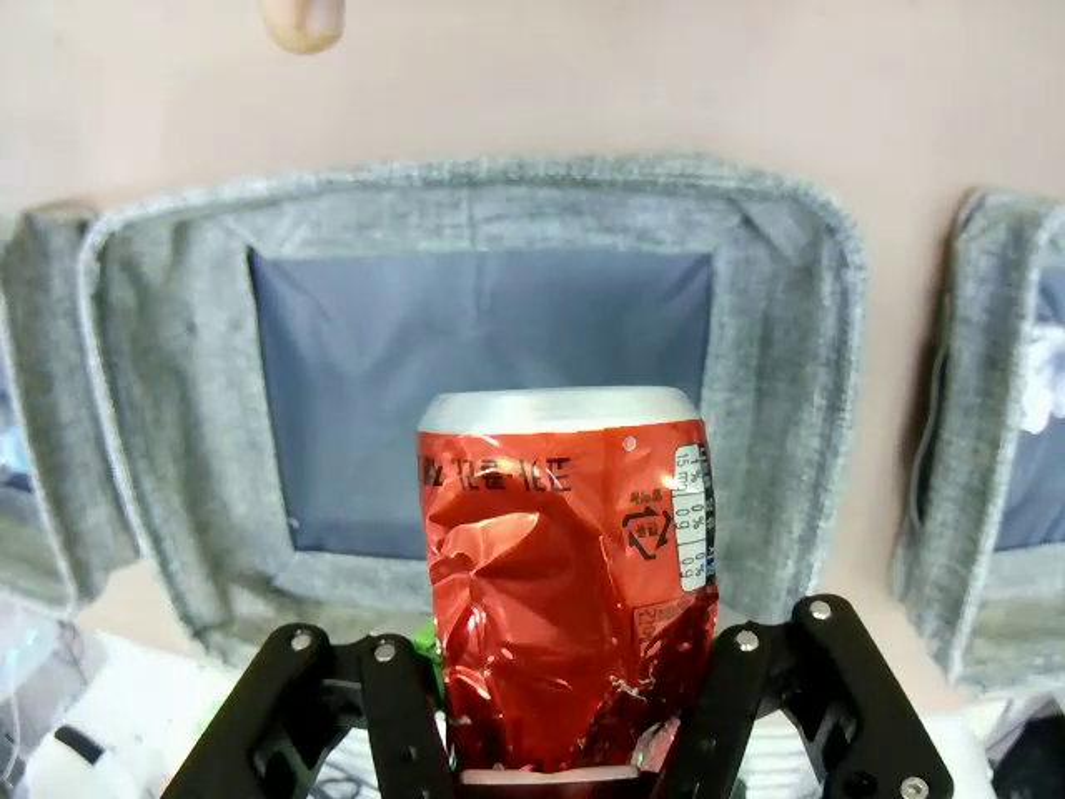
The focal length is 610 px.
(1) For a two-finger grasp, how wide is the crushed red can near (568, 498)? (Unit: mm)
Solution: 47 mm
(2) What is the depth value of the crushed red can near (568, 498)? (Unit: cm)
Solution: 9.1 cm
